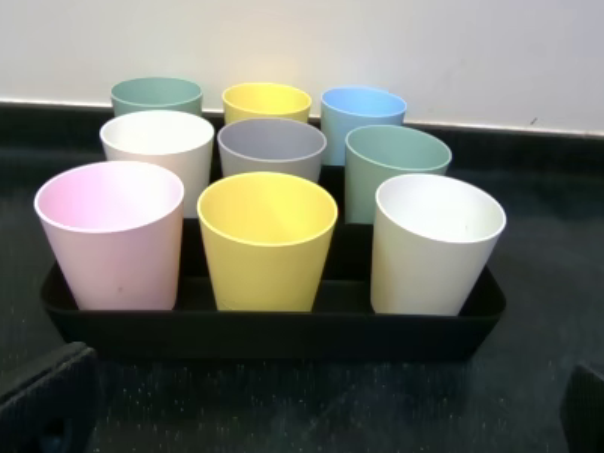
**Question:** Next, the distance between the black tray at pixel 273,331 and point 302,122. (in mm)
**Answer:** 189 millimetres

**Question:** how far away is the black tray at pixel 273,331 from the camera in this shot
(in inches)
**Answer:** 10.4 inches

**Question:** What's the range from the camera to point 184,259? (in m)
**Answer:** 0.329 metres

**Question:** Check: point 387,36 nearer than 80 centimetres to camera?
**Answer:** Yes

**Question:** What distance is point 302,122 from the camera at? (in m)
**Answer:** 0.391 metres

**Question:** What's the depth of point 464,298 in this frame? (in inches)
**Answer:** 11.0 inches

